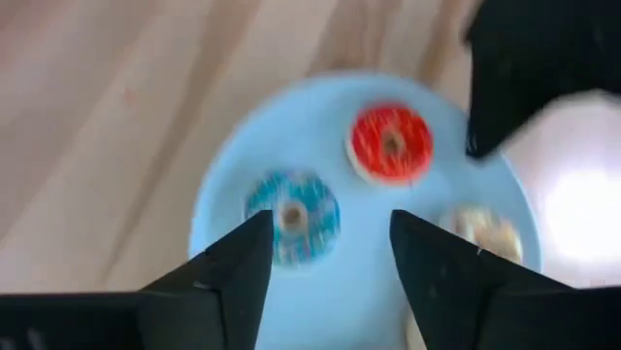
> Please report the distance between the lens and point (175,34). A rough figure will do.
7 in from the camera.
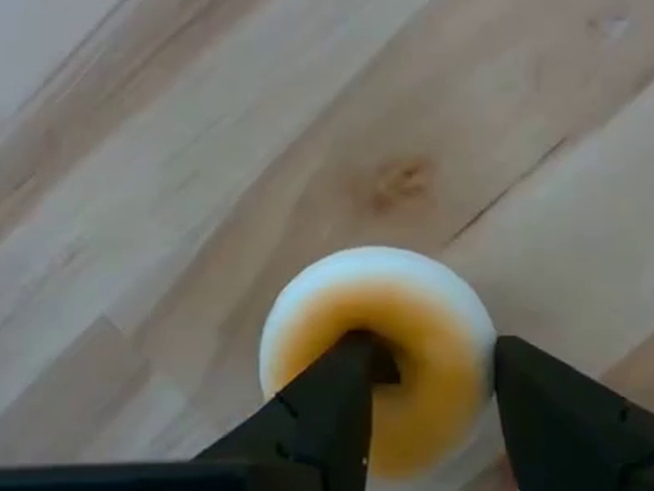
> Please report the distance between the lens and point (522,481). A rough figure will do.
3 in from the camera.
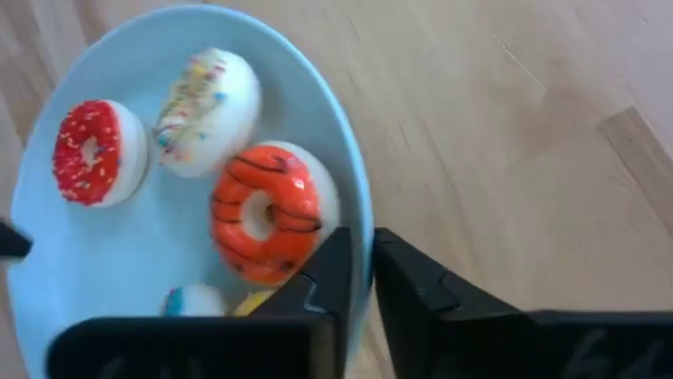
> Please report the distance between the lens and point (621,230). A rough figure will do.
4 in from the camera.
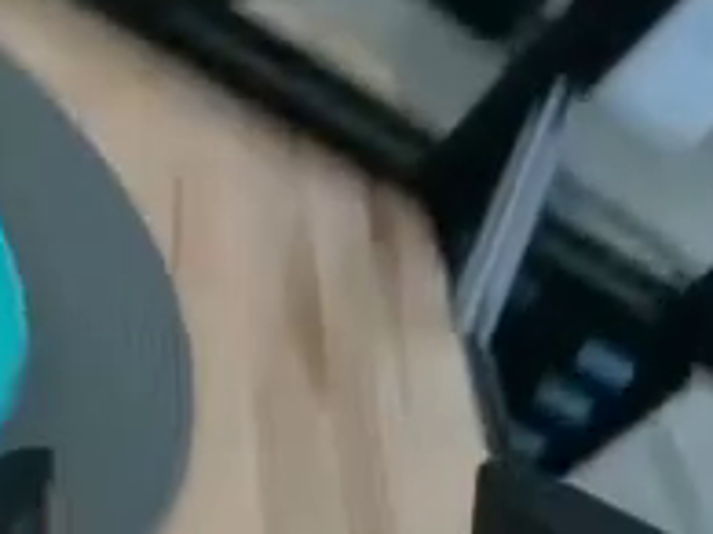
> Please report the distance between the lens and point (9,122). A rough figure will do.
20 in from the camera.
